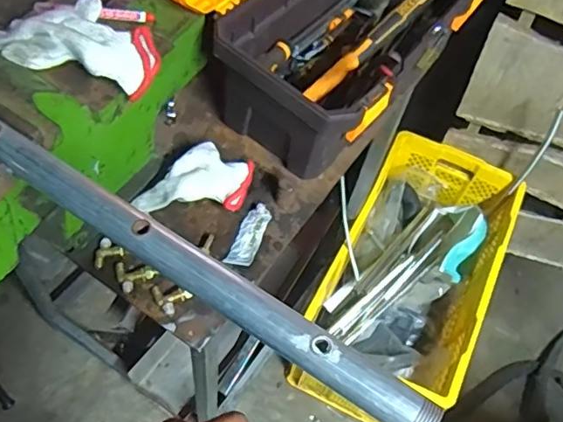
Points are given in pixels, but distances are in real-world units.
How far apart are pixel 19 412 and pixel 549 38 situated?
4.804ft

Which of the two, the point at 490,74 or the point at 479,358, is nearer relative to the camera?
the point at 490,74

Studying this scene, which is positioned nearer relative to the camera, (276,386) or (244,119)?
(244,119)

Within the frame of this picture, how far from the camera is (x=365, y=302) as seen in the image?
131.5cm

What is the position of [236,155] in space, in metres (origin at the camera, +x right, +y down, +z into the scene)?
(-0.066, -0.075, 0.780)

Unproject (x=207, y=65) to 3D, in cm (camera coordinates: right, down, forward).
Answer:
(-10.2, -19.5, 75.8)

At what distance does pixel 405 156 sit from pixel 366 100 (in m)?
0.81

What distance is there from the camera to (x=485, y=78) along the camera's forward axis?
1.31 metres

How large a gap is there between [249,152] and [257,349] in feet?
2.17

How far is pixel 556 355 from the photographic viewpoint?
1.48m

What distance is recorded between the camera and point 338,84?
0.76 m

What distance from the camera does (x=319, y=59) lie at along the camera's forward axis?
0.83m

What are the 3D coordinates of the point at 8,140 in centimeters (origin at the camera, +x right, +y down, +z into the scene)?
(-22.3, -5.6, 44.1)

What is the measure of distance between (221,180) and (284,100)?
0.426 feet

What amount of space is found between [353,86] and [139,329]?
0.86 m

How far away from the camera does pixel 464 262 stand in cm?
138.7

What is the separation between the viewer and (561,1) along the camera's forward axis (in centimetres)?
114.0

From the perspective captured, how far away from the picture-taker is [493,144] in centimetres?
140.5

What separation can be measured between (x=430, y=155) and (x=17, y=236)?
3.541ft

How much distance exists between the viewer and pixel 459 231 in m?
1.31

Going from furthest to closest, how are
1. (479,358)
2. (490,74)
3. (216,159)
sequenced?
(479,358) → (490,74) → (216,159)

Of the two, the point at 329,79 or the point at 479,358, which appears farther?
the point at 479,358

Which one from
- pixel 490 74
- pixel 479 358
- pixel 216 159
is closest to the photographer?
pixel 216 159
